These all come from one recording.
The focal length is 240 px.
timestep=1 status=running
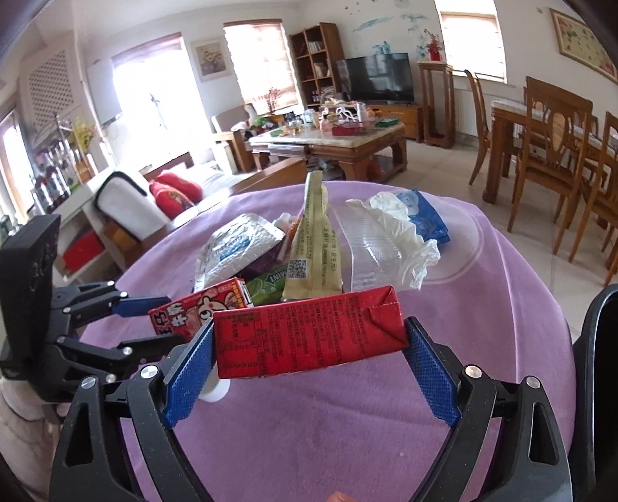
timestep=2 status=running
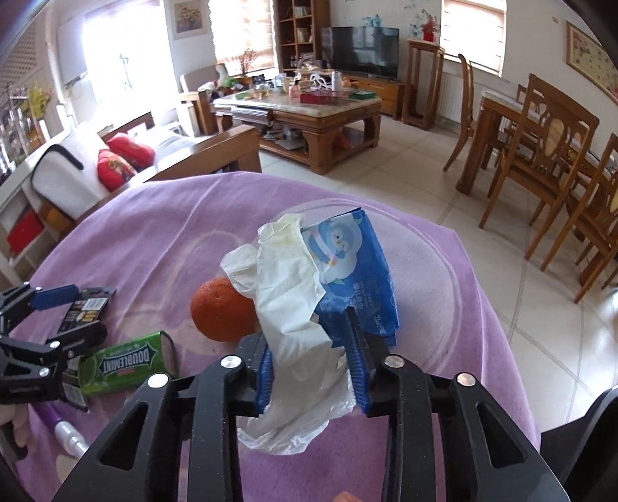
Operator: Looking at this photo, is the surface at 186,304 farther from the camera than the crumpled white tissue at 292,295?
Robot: Yes
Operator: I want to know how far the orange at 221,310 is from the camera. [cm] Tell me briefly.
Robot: 12.0 centimetres.
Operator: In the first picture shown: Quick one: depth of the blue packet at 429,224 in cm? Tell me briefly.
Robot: The depth is 23.1 centimetres.
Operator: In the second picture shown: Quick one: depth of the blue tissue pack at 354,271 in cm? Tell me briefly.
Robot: Close to 13.2 centimetres.
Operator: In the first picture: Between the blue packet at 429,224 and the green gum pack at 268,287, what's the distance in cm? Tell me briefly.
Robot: Straight line: 17.3 centimetres.
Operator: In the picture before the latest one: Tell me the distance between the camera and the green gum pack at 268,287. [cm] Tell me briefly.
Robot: 21.3 centimetres or so.
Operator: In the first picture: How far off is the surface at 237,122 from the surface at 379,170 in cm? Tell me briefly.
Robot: ~242.0 centimetres
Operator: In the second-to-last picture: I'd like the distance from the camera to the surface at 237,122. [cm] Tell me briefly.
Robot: Approximately 315.4 centimetres.
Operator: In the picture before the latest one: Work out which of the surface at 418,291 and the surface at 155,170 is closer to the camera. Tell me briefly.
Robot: The surface at 418,291 is nearer the lens.
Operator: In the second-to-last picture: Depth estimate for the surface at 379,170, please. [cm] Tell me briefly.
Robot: Looks like 188.9 centimetres.
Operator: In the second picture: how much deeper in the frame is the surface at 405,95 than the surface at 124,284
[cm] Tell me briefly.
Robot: 218.1 centimetres.
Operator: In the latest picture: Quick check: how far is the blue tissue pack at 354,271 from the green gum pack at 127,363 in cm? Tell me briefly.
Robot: Close to 15.5 centimetres.
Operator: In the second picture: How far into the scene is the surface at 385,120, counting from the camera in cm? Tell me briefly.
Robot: It's 252.7 centimetres away.
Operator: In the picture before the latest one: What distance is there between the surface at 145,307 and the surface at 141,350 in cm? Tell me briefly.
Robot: Around 5.4 centimetres.
